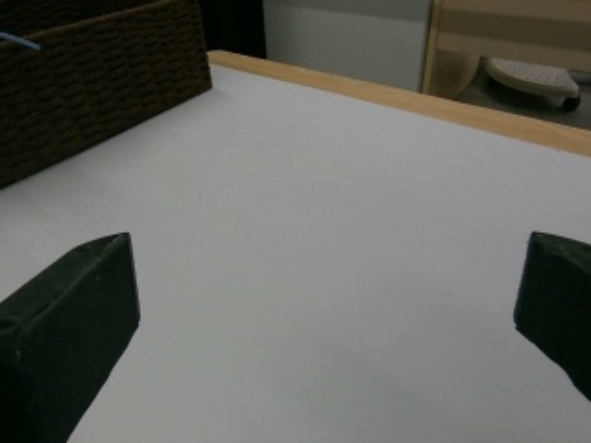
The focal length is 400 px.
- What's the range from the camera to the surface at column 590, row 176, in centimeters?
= 34.4
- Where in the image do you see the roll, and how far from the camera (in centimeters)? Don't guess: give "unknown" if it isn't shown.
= unknown
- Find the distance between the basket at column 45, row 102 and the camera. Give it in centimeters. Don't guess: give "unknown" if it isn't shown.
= 39.3
